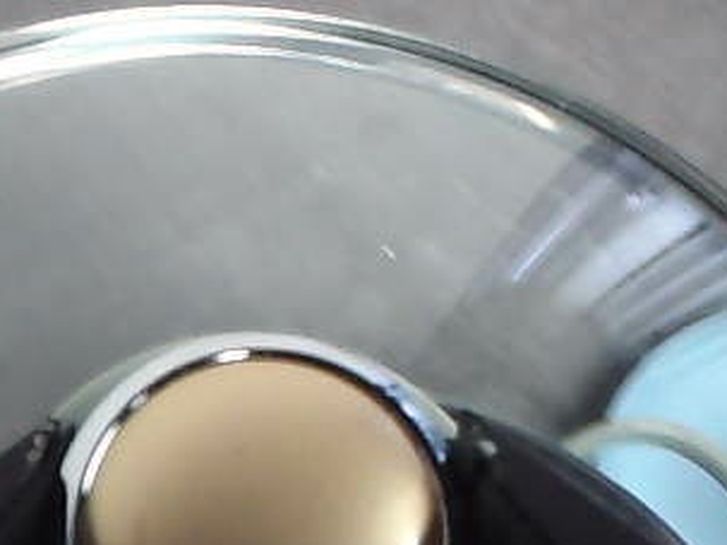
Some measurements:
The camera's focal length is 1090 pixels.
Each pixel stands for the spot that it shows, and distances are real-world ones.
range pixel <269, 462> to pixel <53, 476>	0.023 m.
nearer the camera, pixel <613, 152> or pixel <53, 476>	Pixel <53, 476>.
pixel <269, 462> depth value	0.108 m.
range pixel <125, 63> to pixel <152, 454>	0.128 m.
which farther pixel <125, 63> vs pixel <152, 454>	Pixel <125, 63>.
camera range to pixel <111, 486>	0.107 m.
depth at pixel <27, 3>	0.574 m.
